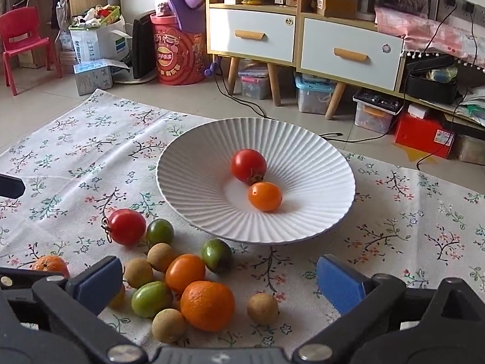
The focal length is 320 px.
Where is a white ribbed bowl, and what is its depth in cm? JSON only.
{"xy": [314, 178], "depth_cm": 35.4}
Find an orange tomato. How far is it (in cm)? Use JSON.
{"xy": [264, 195], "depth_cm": 32.1}
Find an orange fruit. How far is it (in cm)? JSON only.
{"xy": [208, 303], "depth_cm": 21.8}
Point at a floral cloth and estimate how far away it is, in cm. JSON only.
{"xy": [416, 227], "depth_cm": 30.6}
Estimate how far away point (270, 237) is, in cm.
27.0
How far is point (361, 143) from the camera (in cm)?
107.8
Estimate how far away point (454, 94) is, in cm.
86.4
